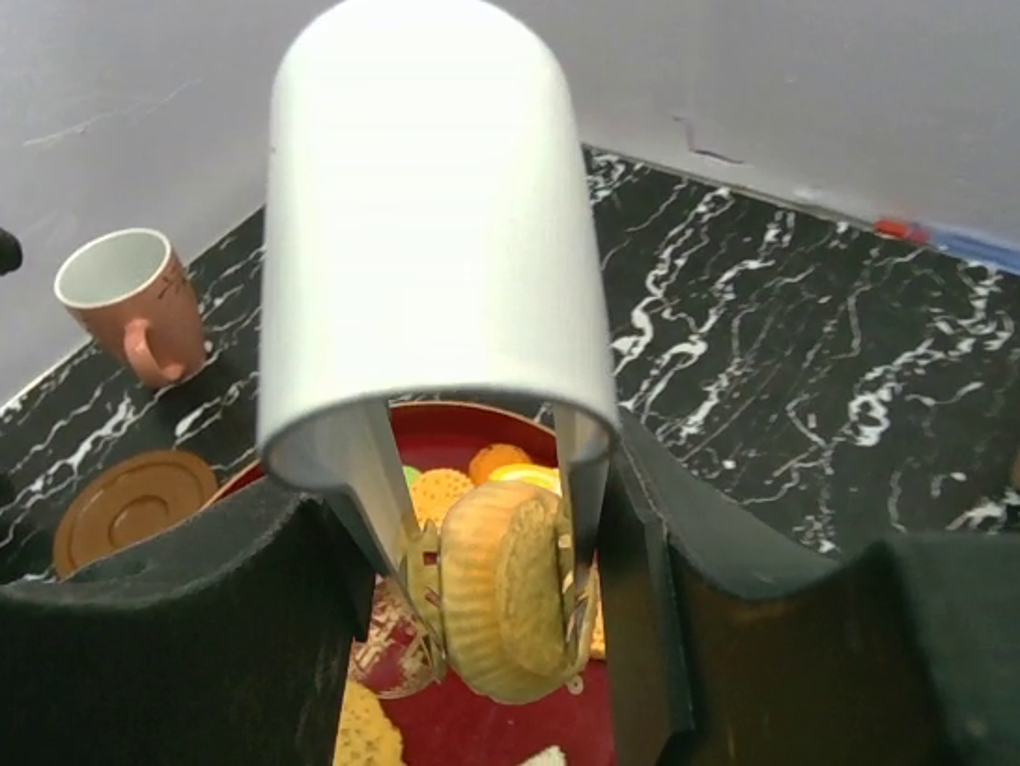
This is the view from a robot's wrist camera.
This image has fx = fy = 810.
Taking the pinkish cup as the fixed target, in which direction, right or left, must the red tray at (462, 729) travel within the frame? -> left
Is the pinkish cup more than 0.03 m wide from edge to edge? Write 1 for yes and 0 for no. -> 1
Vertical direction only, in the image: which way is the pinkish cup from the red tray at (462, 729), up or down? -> up
